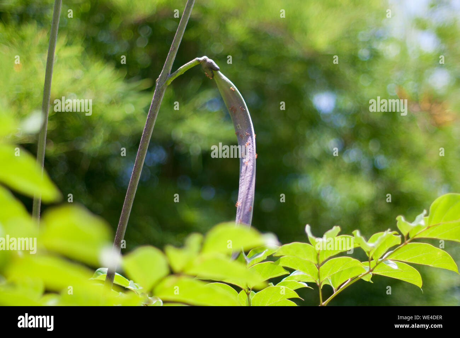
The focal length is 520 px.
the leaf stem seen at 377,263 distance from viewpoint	94.4 centimeters
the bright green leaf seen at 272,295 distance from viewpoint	99.7 centimeters
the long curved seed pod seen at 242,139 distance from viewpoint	96.1 centimeters
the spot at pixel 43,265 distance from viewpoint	53.4 centimeters
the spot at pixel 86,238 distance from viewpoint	51.7 centimeters
